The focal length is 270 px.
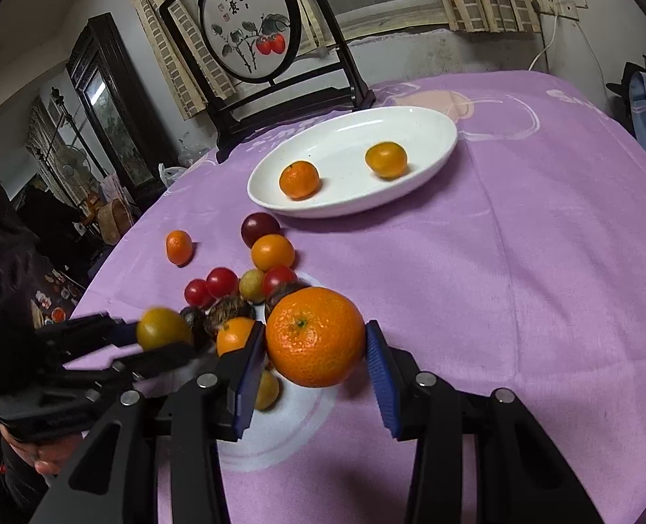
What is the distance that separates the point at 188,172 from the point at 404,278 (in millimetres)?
612

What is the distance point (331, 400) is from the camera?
0.472ft

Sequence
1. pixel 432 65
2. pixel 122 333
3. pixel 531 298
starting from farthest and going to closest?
pixel 432 65
pixel 122 333
pixel 531 298

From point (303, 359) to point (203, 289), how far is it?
169 millimetres

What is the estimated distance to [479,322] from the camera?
0.138 m

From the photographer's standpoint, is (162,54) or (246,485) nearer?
(246,485)

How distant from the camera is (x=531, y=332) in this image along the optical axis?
0.117 meters

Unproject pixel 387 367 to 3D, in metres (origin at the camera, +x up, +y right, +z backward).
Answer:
(-0.035, 0.022, -0.085)

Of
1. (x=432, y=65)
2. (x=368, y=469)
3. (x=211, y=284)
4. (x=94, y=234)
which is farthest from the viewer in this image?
(x=94, y=234)

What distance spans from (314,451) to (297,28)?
544mm

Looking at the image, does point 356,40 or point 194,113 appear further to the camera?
point 194,113

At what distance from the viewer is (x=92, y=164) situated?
4.967ft

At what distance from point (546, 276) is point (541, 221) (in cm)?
5.4

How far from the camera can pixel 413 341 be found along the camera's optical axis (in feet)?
0.489

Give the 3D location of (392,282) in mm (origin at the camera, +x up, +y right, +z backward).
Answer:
(-14, 48, -185)

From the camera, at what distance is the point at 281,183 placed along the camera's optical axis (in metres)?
0.287

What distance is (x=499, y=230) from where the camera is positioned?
6.78 inches

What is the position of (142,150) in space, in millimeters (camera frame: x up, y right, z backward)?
(666, -1082, -1275)

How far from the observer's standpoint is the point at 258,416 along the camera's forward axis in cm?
15.1

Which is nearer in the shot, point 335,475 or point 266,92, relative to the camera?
point 335,475

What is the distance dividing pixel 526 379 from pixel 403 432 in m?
0.094

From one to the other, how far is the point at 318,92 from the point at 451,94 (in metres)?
0.259

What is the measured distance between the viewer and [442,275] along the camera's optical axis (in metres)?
0.171
